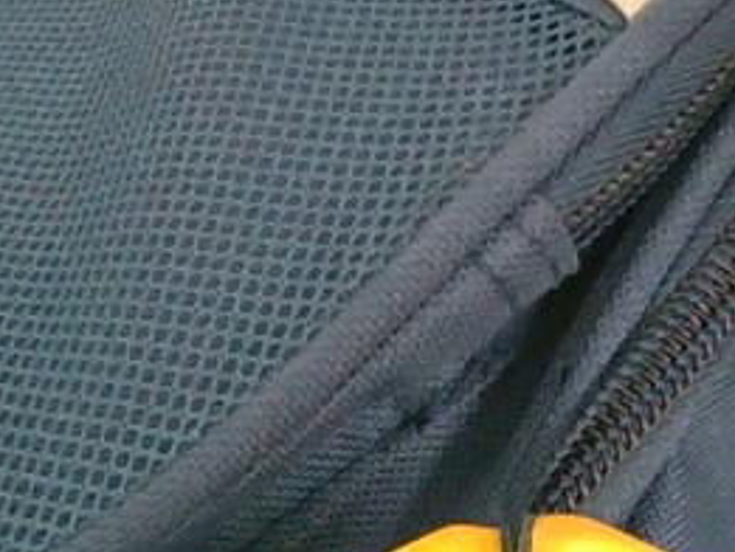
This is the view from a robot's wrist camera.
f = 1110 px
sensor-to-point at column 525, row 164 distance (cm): 8
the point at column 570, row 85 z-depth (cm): 9
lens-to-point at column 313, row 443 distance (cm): 9
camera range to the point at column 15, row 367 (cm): 10
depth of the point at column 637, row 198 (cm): 9
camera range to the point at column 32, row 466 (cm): 9
